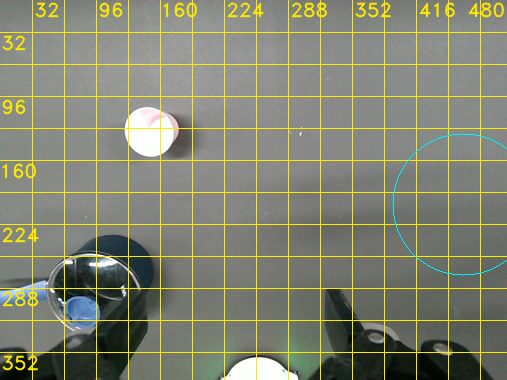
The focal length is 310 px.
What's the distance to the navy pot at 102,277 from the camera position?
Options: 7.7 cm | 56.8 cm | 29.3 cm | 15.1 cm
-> 56.8 cm
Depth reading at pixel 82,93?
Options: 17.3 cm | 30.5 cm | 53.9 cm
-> 53.9 cm
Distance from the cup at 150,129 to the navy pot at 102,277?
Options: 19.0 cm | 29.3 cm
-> 29.3 cm
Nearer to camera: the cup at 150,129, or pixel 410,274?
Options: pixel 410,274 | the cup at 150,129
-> the cup at 150,129
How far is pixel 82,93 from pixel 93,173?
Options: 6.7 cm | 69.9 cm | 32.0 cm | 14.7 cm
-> 14.7 cm
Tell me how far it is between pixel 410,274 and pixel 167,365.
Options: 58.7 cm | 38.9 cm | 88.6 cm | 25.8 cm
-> 58.7 cm
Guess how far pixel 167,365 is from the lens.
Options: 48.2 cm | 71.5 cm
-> 71.5 cm
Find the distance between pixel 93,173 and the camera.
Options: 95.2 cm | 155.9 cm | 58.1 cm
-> 58.1 cm
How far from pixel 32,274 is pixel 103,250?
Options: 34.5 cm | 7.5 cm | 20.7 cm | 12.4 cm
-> 20.7 cm
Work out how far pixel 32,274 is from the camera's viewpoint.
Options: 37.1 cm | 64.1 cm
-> 64.1 cm
